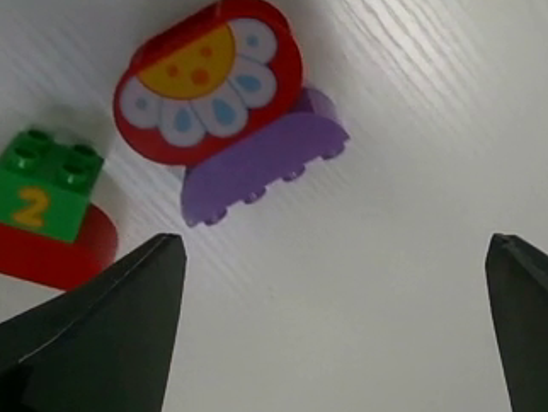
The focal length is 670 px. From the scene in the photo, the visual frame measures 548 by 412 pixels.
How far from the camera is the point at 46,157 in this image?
0.779 ft

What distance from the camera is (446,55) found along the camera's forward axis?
0.794 feet

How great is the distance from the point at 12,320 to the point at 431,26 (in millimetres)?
184

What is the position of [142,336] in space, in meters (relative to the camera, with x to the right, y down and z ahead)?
(-0.023, 0.023, 0.124)

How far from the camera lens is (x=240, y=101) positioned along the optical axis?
214mm

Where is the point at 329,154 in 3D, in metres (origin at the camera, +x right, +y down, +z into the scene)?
(0.019, -0.018, 0.226)

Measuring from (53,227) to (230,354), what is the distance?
0.339 ft

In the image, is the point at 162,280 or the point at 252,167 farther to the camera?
the point at 252,167

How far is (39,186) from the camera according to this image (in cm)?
22.6

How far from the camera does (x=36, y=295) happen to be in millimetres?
281

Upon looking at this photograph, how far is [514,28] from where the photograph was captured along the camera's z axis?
0.781ft

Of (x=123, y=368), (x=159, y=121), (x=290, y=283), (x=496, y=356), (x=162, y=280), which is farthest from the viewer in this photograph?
(x=496, y=356)

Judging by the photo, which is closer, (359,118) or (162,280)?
(162,280)

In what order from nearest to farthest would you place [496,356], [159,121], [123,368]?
[123,368]
[159,121]
[496,356]

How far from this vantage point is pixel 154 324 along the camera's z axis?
0.13 meters

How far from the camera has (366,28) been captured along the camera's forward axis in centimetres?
23.6

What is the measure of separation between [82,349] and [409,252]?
0.20 meters

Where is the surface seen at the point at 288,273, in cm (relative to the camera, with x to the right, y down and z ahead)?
(0.7, 2.7, 28.2)

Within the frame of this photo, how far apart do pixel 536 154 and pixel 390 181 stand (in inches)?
2.41

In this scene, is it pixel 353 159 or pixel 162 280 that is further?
pixel 353 159

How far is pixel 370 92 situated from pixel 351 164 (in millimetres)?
30

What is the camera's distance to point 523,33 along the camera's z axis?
0.24m

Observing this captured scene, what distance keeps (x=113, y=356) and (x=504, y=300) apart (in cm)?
7.6
